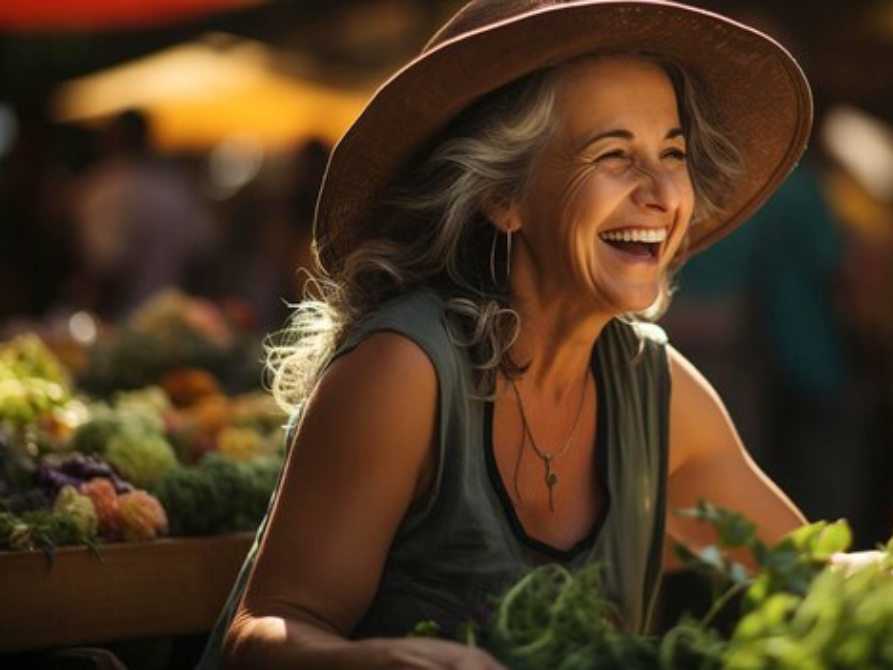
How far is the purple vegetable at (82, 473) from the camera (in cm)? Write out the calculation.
Edges: (37, 482), (132, 485)
True size ≈ 18.8 cm
Size in the image = √((132 − 37)² + (485 − 482)²) = 95 px
Focal length ≈ 1980 px
Depth = focal length × true size ÷ size in the image = 1980 × 18.8 ÷ 95 = 391.8 cm
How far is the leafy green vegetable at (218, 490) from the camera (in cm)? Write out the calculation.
Edges: (154, 493), (275, 485)
True size ≈ 24.1 cm
Size in the image = √((275 − 154)² + (493 − 485)²) = 121 px
Depth = focal length × true size ÷ size in the image = 1980 × 24.1 ÷ 121 = 394.4 cm
